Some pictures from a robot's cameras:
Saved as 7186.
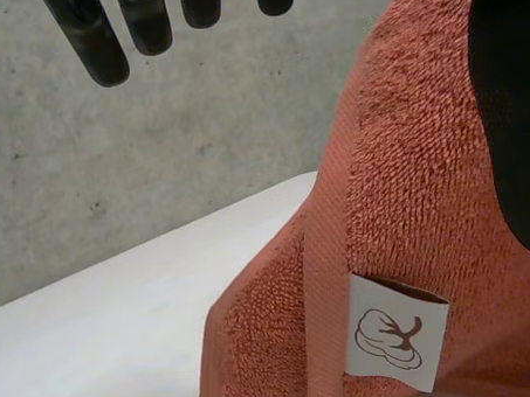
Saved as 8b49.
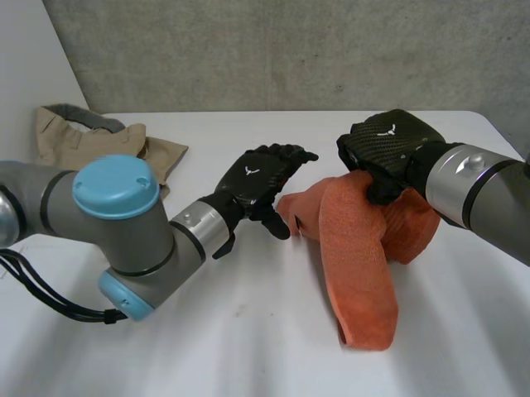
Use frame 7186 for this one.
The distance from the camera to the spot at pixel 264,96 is 34.6 in.
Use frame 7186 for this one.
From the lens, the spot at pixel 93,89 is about 25.6 in away.
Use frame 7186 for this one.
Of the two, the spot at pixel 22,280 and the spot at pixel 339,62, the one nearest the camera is the spot at pixel 22,280.
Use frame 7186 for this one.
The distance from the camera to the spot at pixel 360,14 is 43.8 in.
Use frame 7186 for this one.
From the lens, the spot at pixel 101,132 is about 25.9 in away.
